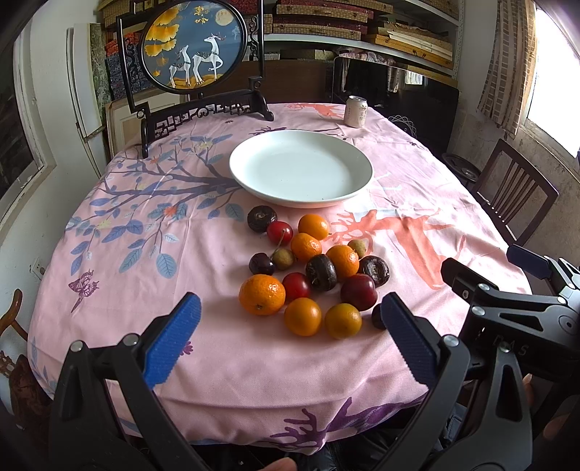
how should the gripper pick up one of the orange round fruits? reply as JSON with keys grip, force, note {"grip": "pinch around the middle from both sides", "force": "light", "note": "neighbours are close, so lift straight up to avoid rolling them"}
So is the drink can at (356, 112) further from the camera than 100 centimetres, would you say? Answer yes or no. No.
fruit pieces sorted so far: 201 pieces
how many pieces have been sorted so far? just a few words 201 pieces
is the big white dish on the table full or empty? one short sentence The white dish is empty.
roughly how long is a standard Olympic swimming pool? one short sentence An Olympic swimming pool is 50 metres long.
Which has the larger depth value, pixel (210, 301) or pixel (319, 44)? Pixel (319, 44).
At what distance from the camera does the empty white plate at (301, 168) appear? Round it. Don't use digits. Forty centimetres.
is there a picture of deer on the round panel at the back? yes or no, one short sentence Yes, the round panel shows white deer.
